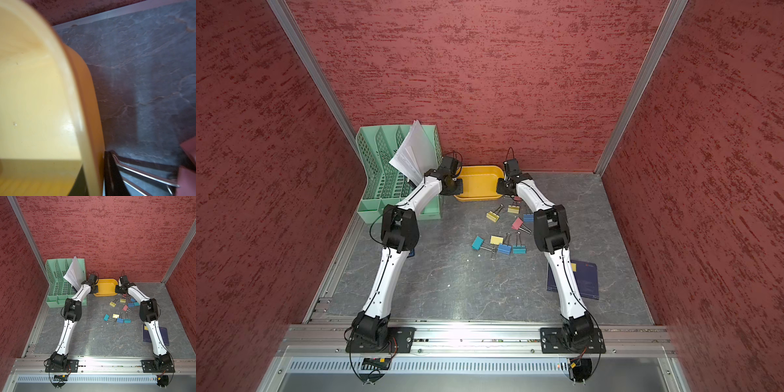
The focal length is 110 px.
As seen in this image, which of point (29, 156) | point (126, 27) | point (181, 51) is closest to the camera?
point (181, 51)

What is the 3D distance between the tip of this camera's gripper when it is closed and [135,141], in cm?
4.4

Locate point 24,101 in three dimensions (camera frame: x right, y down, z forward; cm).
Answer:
(-9.2, 0.5, 13.8)

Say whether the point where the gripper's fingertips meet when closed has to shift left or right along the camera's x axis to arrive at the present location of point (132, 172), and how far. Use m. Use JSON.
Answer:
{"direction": "right", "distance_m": 0.035}

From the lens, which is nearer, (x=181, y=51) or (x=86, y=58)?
(x=181, y=51)

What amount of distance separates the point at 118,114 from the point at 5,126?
0.517ft

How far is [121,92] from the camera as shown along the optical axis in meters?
0.125

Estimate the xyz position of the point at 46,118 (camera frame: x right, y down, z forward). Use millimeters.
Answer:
(-64, 24, 138)

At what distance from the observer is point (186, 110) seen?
0.337ft

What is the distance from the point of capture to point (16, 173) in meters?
0.161

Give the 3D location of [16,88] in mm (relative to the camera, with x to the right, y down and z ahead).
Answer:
(-101, -11, 136)

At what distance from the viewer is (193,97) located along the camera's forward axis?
0.102 m

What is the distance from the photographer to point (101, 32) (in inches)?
5.49

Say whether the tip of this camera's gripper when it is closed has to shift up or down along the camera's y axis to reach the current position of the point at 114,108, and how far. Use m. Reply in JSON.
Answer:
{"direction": "up", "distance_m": 0.039}

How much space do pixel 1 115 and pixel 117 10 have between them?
0.660 feet

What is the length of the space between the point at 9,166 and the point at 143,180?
0.187m

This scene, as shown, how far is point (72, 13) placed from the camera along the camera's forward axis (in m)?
0.155

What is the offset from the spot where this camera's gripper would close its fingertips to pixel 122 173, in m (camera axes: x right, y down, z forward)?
(0.025, 0.025, 0.022)

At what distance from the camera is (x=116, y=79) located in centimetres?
12.8

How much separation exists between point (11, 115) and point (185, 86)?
8.12 inches

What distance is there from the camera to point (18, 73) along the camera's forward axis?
130 millimetres

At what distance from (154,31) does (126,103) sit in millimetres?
79

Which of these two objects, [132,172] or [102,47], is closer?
[132,172]

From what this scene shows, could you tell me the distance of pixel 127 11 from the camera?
13.0cm

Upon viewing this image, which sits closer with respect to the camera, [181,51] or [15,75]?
[181,51]

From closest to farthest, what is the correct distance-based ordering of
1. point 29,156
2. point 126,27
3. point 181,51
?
point 181,51, point 126,27, point 29,156

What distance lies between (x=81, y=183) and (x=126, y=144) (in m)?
0.068
